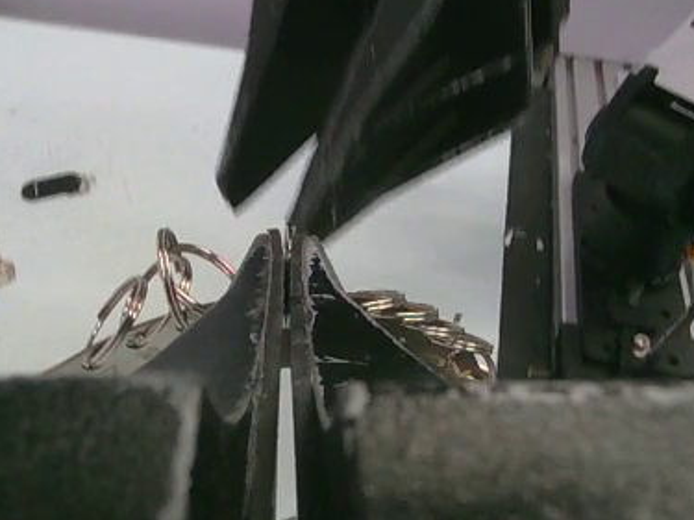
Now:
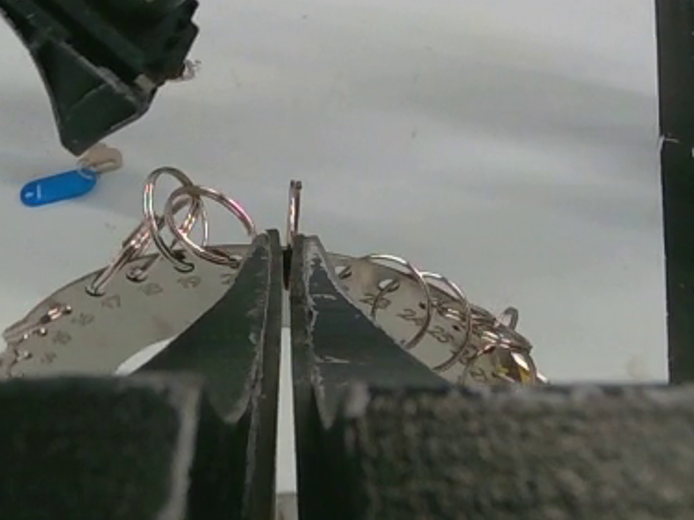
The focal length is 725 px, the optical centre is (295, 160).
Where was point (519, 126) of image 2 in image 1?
[381, 228]
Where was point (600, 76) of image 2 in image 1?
[459, 177]
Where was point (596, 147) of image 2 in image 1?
[449, 244]
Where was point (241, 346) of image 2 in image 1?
on the gripper
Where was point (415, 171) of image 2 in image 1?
hidden
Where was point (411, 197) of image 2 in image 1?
hidden
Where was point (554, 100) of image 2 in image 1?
[415, 202]
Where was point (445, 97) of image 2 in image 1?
hidden
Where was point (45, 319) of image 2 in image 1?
out of view
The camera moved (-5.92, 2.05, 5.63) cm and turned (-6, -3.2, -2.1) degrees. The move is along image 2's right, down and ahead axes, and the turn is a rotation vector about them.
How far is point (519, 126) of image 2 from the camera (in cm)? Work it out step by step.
Same point in image 1: (381, 228)
Lens distortion: small
Corrected for the turn = (381, 228) rotated by (6, 3.2, 2.1) degrees = (421, 156)
Shift in x = 421 − 519 = -98 px
Pixels from centre = 421 − 295 = 126 px
Depth = (focal length × move right − pixels from centre × move ahead) ÷ shift = (725 × (-5.92) − 126 × 5.63) ÷ (-98) = (-4292 − 709.38) ÷ (-98) = -5001.38 ÷ (-98) = 51.0 cm
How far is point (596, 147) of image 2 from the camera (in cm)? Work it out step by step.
Same point in image 1: (449, 244)
Lens distortion: small
Corrected for the turn = (449, 244) rotated by (6, 3.2, 2.1) degrees = (489, 175)
Shift in x = 489 − 596 = -107 px
Pixels from centre = 489 − 295 = 194 px
Depth = (focal length × move right − pixels from centre × move ahead) ÷ shift = (725 × (-5.92) − 194 × 5.63) ÷ (-107) = (-4292 − 1092.22) ÷ (-107) = -5384.22 ÷ (-107) = 50.3 cm
